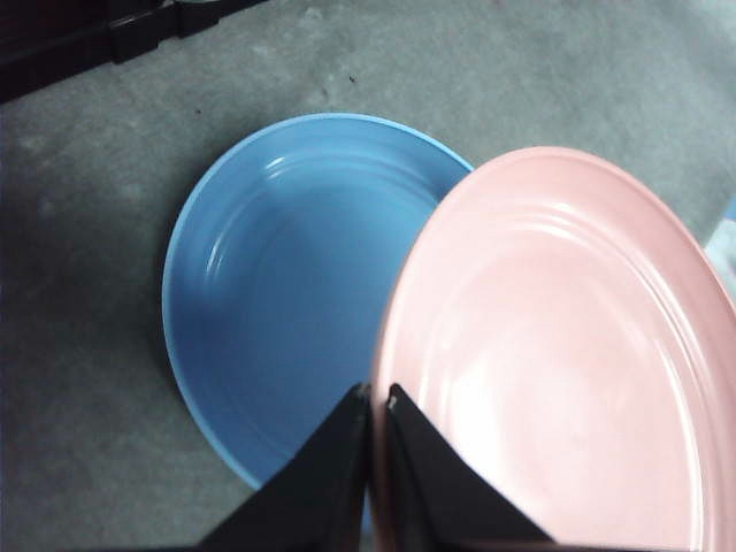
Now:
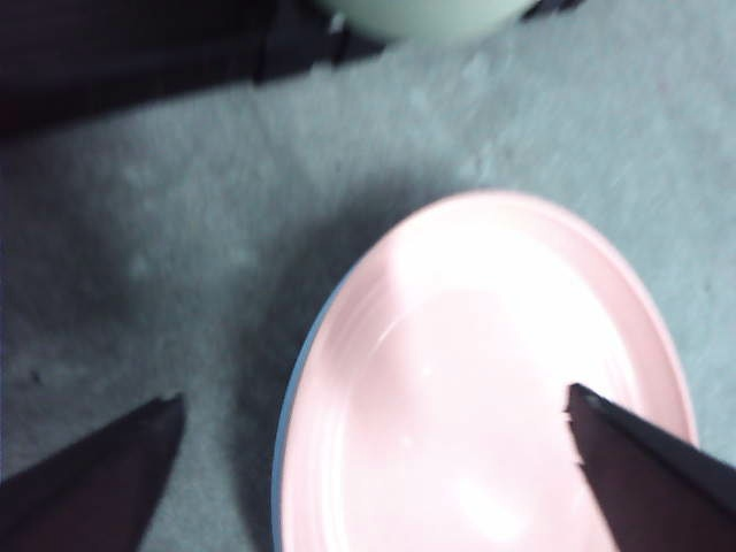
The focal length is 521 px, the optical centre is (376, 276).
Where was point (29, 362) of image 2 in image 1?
out of view
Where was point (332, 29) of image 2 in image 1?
[164, 5]
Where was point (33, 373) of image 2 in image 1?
out of view
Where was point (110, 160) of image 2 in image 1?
[11, 136]
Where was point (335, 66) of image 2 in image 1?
[181, 37]
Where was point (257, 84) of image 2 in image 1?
[117, 62]
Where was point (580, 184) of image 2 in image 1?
[425, 95]
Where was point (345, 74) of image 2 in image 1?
[192, 42]
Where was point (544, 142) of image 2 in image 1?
[385, 66]
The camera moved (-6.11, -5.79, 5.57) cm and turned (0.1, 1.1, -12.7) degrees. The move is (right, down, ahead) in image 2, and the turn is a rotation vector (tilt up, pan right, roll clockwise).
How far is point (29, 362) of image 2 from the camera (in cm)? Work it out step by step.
Same point in image 1: out of view, so can't triangulate
Estimated depth ≈ 15.1 cm
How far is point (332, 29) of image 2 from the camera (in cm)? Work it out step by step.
Same point in image 1: (164, 5)
Lens distortion: small
Without the rotation = (164, 5) rotated by (-0.1, -1.1, 12.7) degrees = (218, -37)
Disparity in x = 218 - 332 = -114 px
Pixels from centre = 218 - 376 = -158 px
Depth = (focal length × move right - pixels from centre × move ahead) / disparity = (521 × (-6.11) - (-158) × 5.57) / (-114) = (-3183.31 - (-880.06)) / (-114) = -2303.25 / (-114) = 20.2 cm
